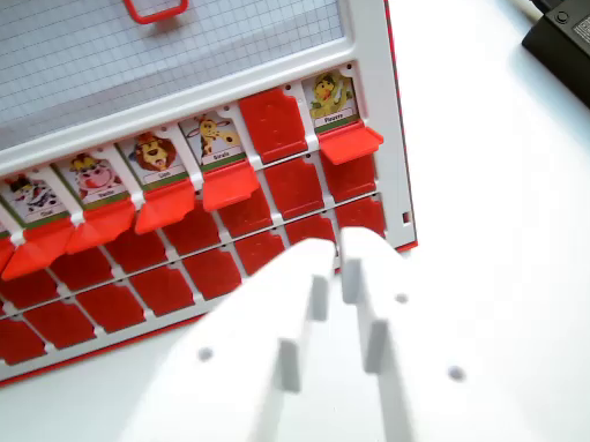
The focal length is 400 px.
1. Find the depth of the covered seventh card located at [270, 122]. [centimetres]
19.0 centimeters
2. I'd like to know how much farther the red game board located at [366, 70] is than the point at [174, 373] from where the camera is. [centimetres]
12.4 centimeters
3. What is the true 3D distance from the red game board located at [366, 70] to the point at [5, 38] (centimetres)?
15.0 centimeters
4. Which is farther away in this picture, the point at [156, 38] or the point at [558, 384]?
the point at [558, 384]
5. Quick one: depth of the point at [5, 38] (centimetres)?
15.0 centimeters
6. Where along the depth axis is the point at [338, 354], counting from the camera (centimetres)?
25.8 centimeters
